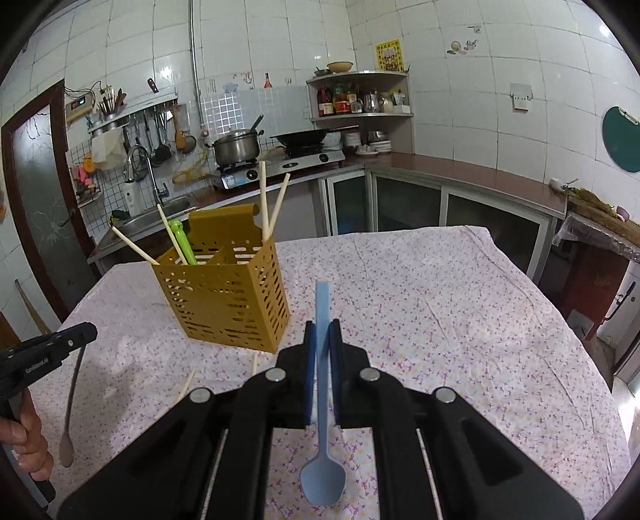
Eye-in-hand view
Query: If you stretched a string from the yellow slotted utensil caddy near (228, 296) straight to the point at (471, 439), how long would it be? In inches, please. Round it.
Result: Approximately 10 inches.
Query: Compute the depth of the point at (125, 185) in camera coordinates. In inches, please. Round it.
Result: Approximately 42 inches.
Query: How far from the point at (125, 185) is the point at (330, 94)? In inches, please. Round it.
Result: Approximately 61 inches.
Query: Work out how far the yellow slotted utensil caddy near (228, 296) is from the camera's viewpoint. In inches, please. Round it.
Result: Approximately 10 inches.
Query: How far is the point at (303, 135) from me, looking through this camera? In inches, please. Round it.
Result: Approximately 50 inches.
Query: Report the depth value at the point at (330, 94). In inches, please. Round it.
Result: Approximately 60 inches.
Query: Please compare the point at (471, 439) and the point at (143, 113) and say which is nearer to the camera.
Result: The point at (471, 439).
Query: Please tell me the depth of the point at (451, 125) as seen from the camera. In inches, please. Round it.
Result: Approximately 51 inches.
